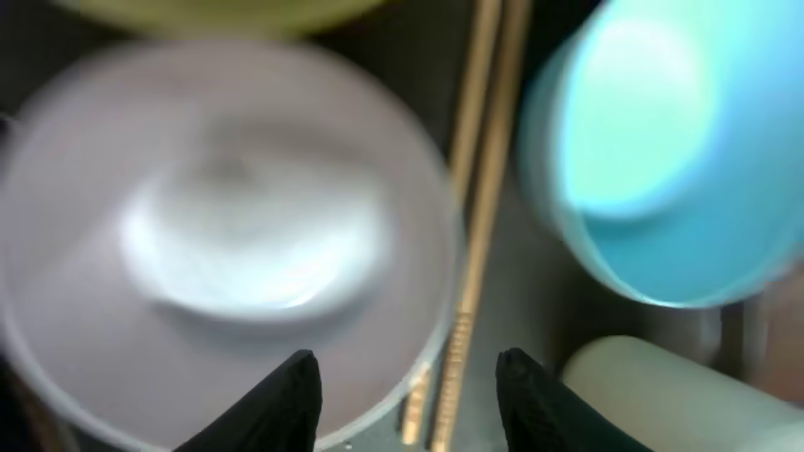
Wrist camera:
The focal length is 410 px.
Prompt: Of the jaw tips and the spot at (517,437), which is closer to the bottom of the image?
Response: the spot at (517,437)

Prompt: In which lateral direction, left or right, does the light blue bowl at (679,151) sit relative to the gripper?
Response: right

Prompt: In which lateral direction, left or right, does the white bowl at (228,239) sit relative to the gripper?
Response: left

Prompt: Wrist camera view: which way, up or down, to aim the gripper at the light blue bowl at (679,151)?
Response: up

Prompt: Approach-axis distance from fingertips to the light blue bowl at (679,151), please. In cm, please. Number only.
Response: 10.9

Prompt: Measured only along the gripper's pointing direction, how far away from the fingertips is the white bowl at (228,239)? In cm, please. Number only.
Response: 6.0

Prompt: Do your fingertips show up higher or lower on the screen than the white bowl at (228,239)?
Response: lower

